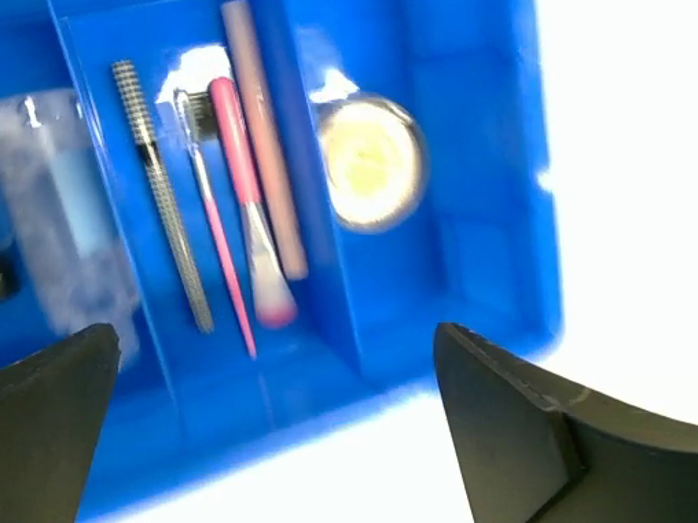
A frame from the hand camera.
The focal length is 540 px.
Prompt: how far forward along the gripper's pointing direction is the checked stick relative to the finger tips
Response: 4.0 inches.

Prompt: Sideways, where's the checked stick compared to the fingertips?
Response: 2.1 inches to the left.

